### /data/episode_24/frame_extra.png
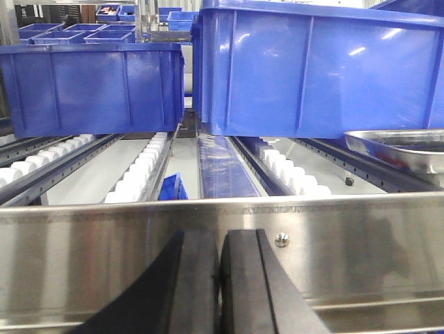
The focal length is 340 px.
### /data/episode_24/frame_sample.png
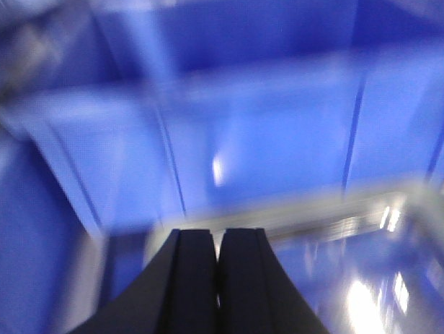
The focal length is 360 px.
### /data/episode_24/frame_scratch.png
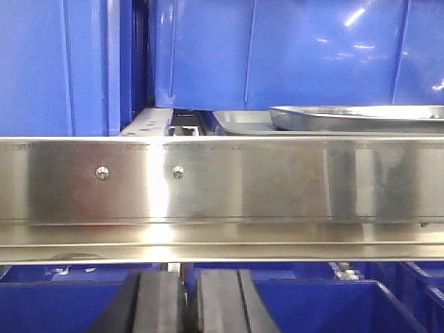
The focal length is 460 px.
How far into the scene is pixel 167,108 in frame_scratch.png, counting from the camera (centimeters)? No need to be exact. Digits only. 60
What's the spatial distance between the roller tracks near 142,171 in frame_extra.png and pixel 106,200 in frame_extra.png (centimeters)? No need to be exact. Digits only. 11
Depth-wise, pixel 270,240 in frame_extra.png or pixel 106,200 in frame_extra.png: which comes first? pixel 270,240 in frame_extra.png
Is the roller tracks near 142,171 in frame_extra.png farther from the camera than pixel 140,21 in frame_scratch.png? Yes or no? No
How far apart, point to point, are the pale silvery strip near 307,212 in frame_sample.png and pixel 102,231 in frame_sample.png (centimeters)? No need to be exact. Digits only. 21
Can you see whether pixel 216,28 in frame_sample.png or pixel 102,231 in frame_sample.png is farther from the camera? pixel 216,28 in frame_sample.png
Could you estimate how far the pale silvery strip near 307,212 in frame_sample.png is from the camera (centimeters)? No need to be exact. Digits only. 38
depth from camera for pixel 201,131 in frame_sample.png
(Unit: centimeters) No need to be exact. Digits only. 30
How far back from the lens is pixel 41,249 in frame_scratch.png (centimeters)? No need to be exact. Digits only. 34
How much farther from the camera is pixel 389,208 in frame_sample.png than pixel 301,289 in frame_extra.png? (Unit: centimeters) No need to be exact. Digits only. 19
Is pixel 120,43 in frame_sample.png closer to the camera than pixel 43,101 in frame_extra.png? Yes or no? Yes
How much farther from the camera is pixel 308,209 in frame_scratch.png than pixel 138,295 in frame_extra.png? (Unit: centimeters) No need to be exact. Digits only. 28
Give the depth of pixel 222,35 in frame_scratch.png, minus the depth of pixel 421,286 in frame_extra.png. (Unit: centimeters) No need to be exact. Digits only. 37
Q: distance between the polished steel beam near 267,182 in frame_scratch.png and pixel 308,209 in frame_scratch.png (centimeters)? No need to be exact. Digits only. 4
